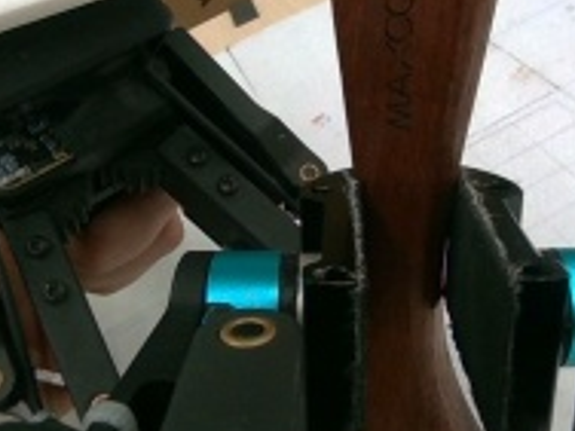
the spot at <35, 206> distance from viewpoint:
16 cm
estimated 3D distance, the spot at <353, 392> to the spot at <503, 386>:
2 cm
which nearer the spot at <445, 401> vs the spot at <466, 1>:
the spot at <466, 1>
